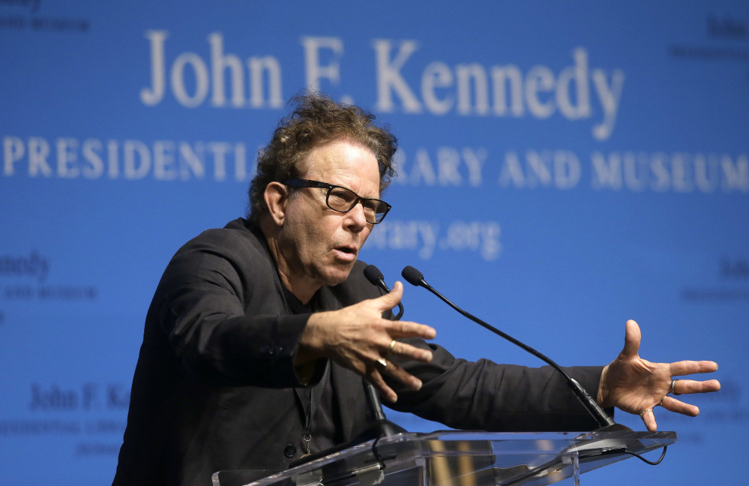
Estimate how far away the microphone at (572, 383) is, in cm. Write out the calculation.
Edges: (407, 266), (618, 424)
Actual size across the line of sight ≈ 36.0 cm
Size in the image = √((618 - 407)² + (424 - 266)²) = 264 px
Focal length ≈ 3930 px
Distance from the camera = focal length · actual size / size in the image = 3930 · 36.0 / 264 = 535.9 cm
